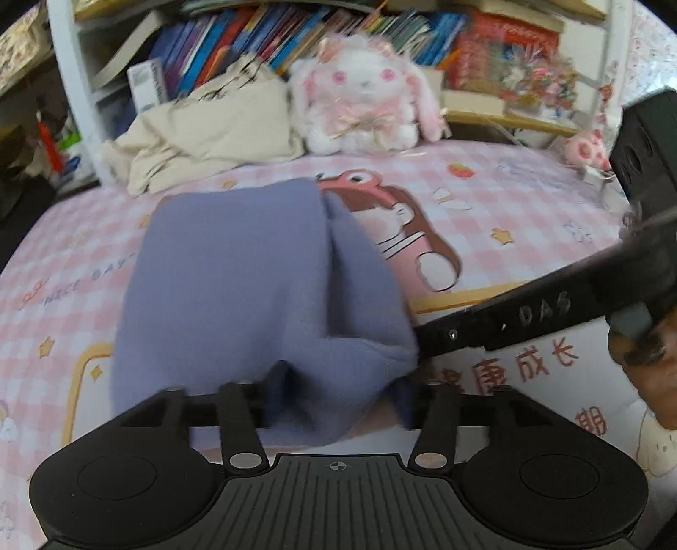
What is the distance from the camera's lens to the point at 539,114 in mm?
467

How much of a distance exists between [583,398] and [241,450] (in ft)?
0.789

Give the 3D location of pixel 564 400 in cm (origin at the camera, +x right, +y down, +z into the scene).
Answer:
(16.5, 7.9, 17.9)

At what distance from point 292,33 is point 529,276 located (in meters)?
0.483

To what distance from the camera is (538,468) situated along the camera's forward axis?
50mm

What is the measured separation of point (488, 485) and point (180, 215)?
26.7 cm

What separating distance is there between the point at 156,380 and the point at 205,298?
0.067m

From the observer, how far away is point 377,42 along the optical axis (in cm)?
31.3

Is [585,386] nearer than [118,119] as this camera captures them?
Yes

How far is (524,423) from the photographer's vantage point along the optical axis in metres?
0.074

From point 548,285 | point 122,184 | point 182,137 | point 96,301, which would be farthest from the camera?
point 122,184

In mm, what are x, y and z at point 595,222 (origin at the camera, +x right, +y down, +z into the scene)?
(349, -95, 319)

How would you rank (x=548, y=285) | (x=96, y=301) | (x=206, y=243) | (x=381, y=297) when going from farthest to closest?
(x=96, y=301)
(x=206, y=243)
(x=381, y=297)
(x=548, y=285)

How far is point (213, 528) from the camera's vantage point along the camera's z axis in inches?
1.55

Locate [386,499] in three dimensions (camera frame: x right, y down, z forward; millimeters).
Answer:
(9, 38, 49)

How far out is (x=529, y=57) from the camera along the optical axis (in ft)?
1.252

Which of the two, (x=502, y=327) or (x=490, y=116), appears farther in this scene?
(x=490, y=116)

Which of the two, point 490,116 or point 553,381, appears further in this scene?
point 490,116

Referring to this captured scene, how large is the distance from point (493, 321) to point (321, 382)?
74mm

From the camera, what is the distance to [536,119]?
467mm

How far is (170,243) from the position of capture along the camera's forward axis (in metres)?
0.212

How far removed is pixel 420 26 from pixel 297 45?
0.686ft

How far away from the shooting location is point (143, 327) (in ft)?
0.568
